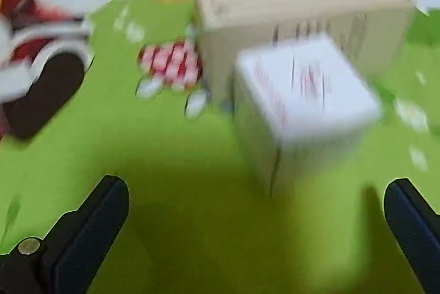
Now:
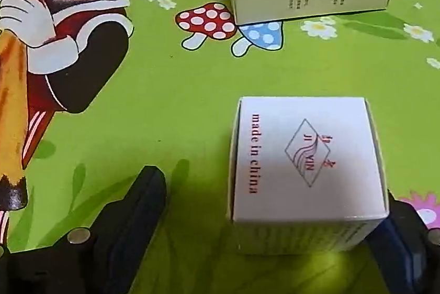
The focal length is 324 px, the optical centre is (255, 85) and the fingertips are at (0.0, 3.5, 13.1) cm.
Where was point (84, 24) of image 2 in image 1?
[42, 49]
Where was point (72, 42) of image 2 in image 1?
[27, 69]
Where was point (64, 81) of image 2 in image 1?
[13, 110]
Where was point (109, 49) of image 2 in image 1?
[62, 83]
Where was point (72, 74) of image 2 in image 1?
[22, 104]
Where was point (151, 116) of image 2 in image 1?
[86, 168]
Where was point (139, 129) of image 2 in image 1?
[72, 179]
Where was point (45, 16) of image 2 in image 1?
[4, 36]
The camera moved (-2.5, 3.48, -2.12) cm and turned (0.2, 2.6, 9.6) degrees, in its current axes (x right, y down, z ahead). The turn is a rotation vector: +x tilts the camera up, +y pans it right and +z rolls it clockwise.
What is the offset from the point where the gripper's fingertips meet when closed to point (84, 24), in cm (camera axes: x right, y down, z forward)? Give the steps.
Same point in image 1: (42, 49)
Lens distortion: too large to triangulate
Estimated depth ≈ 15.8 cm
Right of the camera ≈ -9.4 cm
Down from the camera ≈ -3.3 cm
Offset = (right, down, depth) - fingertips = (-9.4, -3.3, 15.8) - (0.0, 3.5, 13.1) = (-9.4, -6.8, 2.7) cm
Between the fingers? no
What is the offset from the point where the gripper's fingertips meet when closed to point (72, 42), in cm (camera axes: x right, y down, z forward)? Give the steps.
Same point in image 1: (27, 69)
Lens distortion: too large to triangulate
Estimated depth ≈ 15.1 cm
Right of the camera ≈ -9.7 cm
Down from the camera ≈ -2.3 cm
Offset = (right, down, depth) - fingertips = (-9.7, -2.3, 15.1) - (0.0, 3.5, 13.1) = (-9.7, -5.8, 2.0) cm
Between the fingers? no
